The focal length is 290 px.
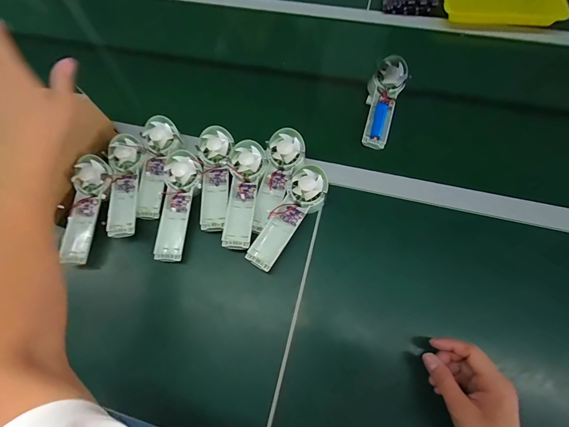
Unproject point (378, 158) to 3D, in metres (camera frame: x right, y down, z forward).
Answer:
(0.212, -0.125, 0.651)

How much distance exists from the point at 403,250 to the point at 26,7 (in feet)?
4.197

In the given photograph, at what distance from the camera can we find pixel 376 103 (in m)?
0.528

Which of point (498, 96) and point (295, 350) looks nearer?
point (295, 350)

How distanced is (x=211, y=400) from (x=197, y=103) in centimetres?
62.5

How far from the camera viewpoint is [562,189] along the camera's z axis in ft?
2.598

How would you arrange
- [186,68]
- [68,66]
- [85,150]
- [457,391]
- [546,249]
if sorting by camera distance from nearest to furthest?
1. [457,391]
2. [68,66]
3. [546,249]
4. [85,150]
5. [186,68]

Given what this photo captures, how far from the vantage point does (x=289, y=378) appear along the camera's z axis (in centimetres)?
42.3

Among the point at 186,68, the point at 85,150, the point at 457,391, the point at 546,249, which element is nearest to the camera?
the point at 457,391

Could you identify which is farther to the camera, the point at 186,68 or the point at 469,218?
the point at 186,68

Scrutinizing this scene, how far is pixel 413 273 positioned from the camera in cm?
57.5

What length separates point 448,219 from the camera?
0.476 m

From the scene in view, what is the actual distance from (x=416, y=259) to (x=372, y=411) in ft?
0.920

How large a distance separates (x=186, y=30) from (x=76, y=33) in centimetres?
36.8

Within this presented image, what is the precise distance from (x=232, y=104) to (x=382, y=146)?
374mm

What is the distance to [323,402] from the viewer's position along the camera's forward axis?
40.6cm

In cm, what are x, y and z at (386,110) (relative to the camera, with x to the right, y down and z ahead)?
(19.0, -19.0, 53.3)

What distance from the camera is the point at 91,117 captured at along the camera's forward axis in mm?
499

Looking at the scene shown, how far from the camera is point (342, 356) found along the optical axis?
41.6 centimetres

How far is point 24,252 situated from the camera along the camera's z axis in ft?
0.867

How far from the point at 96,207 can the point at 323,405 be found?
0.465m

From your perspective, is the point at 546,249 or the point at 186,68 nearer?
the point at 546,249

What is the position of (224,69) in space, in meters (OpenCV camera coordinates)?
(-0.137, -0.328, 0.654)
